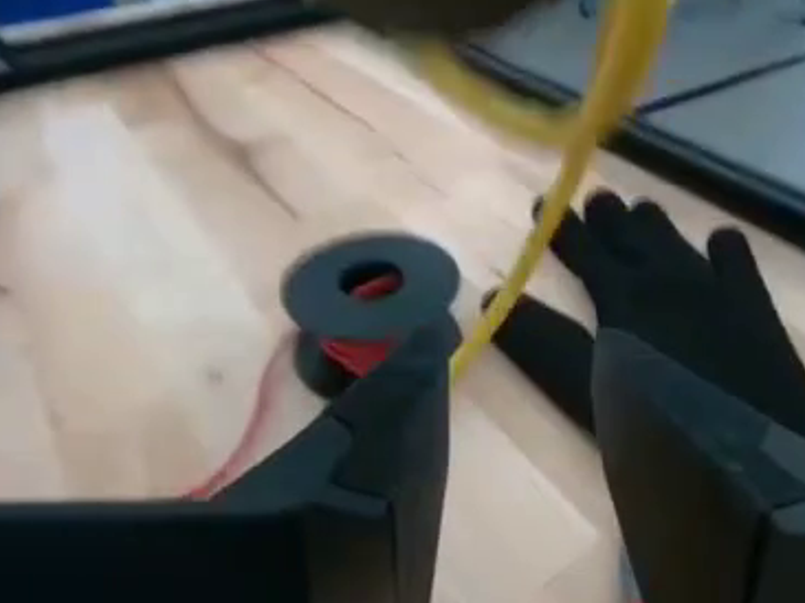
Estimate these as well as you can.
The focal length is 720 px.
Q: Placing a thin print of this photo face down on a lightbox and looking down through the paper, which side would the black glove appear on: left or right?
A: Left.
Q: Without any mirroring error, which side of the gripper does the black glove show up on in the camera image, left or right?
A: Right.
